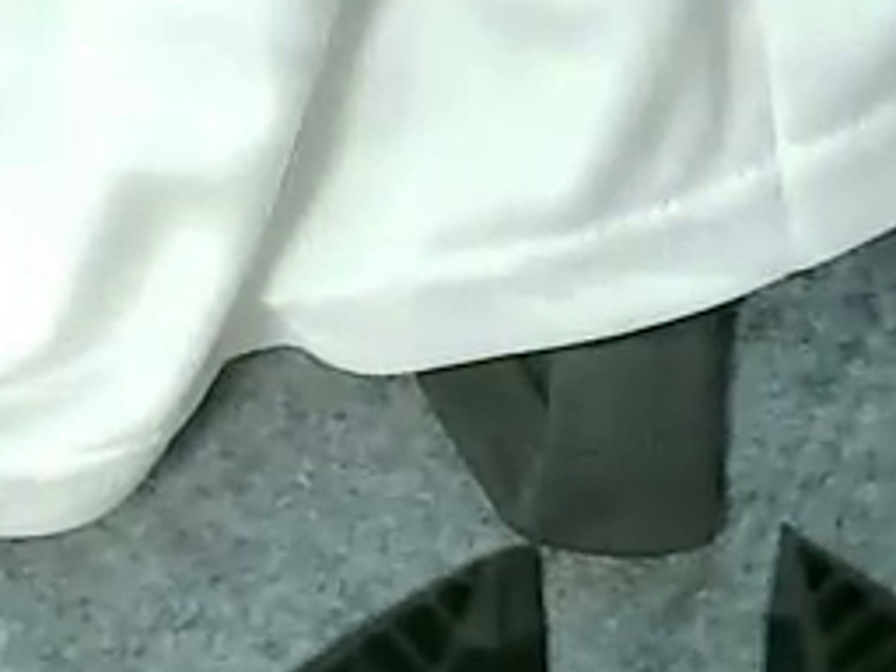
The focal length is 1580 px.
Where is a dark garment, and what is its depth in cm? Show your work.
Position in the image: (589, 449)
Endpoints: (578, 349), (623, 554)
Size in pixels = √((623 - 578)² + (554 - 349)²) = 210 px
Actual size ≈ 3.3 cm
Depth = focal length × actual size / size in pixels = 1580 × 3.3 / 210 = 24.8 cm
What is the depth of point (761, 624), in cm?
25.4
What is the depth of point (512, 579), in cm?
12.9
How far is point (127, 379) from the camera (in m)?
0.23
